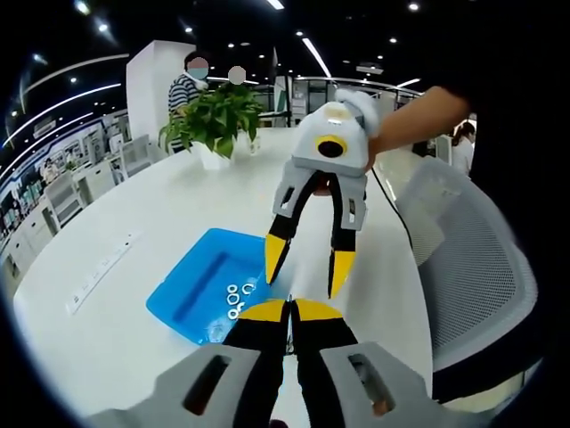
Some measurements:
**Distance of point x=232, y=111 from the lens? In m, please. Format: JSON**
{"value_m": 0.528}

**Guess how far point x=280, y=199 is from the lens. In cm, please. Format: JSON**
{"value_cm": 19.8}

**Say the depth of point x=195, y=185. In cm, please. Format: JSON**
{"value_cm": 55.9}

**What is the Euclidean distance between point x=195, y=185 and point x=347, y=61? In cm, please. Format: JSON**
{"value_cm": 546.1}

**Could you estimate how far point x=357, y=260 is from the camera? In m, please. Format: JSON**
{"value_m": 0.291}

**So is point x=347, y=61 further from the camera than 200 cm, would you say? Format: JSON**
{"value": true}

